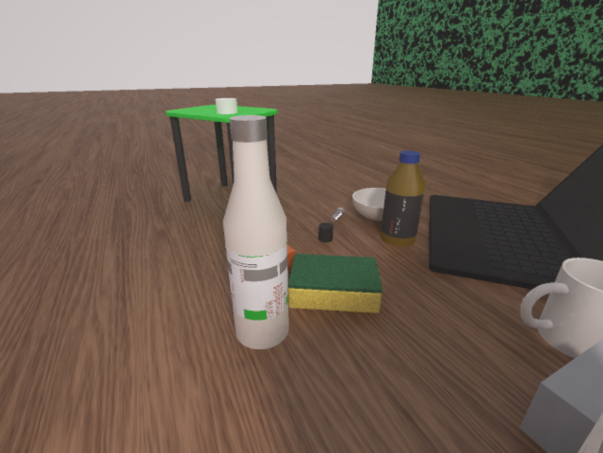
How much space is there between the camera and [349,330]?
37.3cm

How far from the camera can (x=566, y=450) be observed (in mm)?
242

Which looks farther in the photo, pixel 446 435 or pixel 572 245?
pixel 572 245

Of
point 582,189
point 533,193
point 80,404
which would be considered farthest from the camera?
point 533,193

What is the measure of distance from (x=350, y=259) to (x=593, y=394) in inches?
10.27

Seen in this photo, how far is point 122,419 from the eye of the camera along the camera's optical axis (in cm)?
28.0

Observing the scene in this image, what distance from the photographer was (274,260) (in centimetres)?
30.7

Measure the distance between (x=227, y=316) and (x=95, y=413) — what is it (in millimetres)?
151

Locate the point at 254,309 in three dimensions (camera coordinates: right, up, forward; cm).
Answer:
(-4.6, -8.1, 32.4)

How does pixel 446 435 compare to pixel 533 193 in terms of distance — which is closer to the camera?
pixel 446 435

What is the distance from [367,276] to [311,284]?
0.238 feet

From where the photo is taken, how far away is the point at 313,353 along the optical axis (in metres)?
0.344

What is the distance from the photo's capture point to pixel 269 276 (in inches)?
12.26

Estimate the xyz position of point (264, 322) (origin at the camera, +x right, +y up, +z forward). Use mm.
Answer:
(-38, -97, 333)

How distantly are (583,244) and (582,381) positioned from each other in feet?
1.072

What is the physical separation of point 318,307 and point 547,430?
232 millimetres

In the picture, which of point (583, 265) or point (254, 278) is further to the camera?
point (583, 265)

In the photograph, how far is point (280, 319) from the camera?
1.127 ft

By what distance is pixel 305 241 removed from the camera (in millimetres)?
562

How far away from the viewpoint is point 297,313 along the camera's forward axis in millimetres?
398

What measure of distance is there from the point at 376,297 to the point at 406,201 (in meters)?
0.189

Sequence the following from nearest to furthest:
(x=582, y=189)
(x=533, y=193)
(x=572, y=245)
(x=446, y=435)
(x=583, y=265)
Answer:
1. (x=446, y=435)
2. (x=583, y=265)
3. (x=572, y=245)
4. (x=582, y=189)
5. (x=533, y=193)

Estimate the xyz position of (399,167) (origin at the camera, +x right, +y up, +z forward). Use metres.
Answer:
(0.153, 0.091, 0.510)
